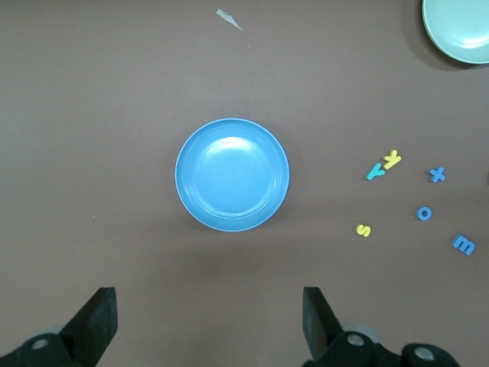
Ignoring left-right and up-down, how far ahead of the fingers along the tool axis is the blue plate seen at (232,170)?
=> 40.6 centimeters
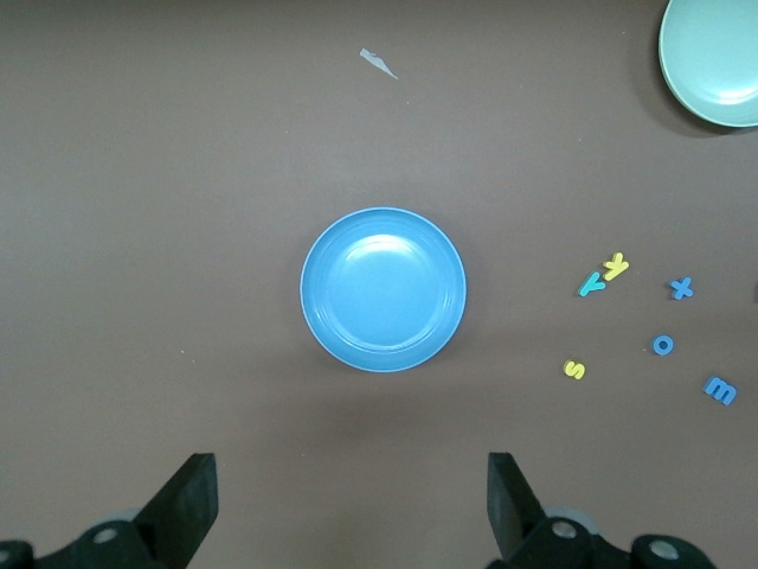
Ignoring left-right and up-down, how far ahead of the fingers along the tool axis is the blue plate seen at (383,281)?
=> 40.6 centimeters
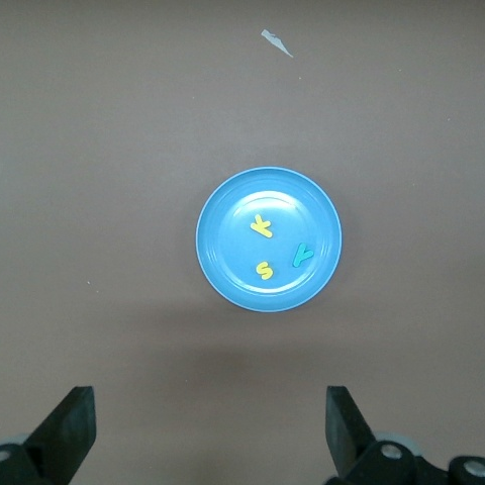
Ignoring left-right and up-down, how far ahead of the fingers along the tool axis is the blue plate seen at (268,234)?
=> 39.0 centimeters
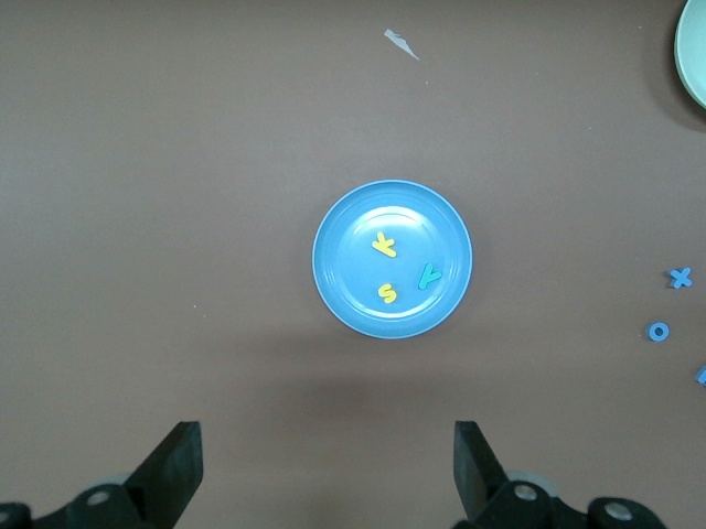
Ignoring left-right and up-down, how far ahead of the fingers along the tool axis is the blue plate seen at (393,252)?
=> 38.7 centimeters
